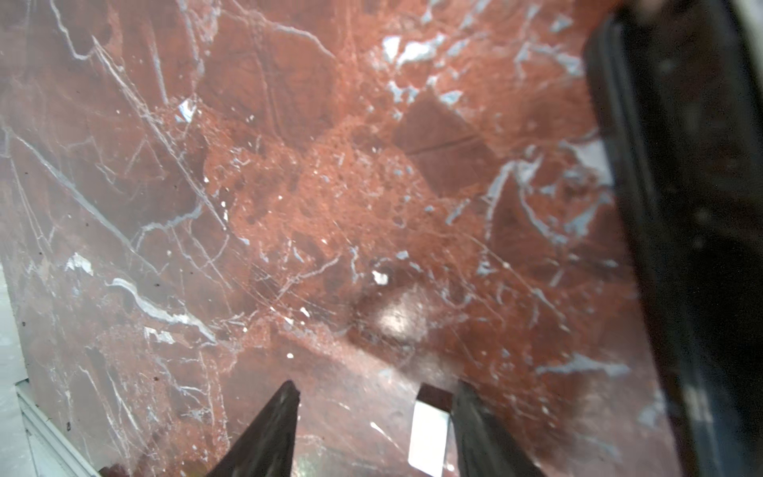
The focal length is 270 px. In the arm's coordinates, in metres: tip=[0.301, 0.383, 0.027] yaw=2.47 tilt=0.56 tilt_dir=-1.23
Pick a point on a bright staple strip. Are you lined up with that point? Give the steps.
Bright staple strip: at (430, 434)
Where the gripper would land: (386, 367)
Offset right in the image: about 0.018 m
Offset up in the image: about -0.021 m
Image right, in the arm's axes = (cos(yaw), sin(yaw)) = (cos(2.47), sin(2.47)) = (-0.783, 0.622)
Image up, in the arm's axes = (-sin(yaw), cos(yaw)) = (-0.622, -0.783)
Move = offset right * image right + offset up * image up = 0.018 * (-0.783, 0.622) + (-0.021) * (-0.622, -0.783) = (-0.001, 0.028) m
Goal = tip + move = (0.301, 0.383) + (-0.001, 0.028) = (0.300, 0.411) m
Length of the move = sqrt((-0.001)^2 + 0.028^2) = 0.028 m
Lined up (within 0.02 m)? 0.028 >= 0.02, so no
